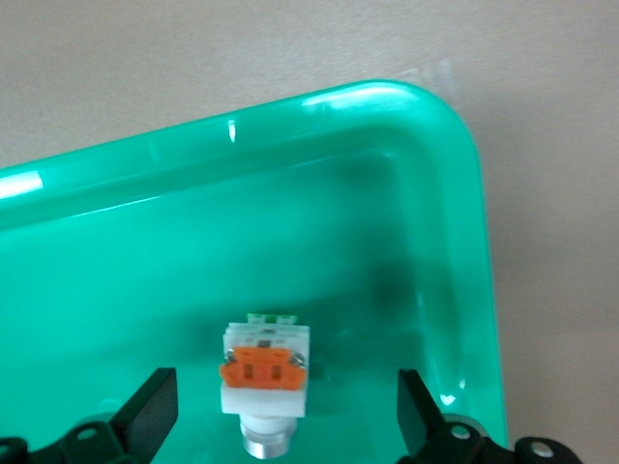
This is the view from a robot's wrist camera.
Input: To point my fingers straight at the green tray at pixel [406, 194], up or down in my image? Use a full sentence.
Output: In the camera picture, the jaws need to travel toward the green tray at pixel [406, 194] by going up.
Input: Where's the green tray at pixel [406, 194] relative to the claw, left or right? Use a full sentence.
Output: To line up with the green tray at pixel [406, 194], the gripper must shift right.
Input: Camera-to-green tray at pixel [406, 194] range in mm? Use a full sentence.
Output: From the look of it, the green tray at pixel [406, 194] is 156 mm from the camera.
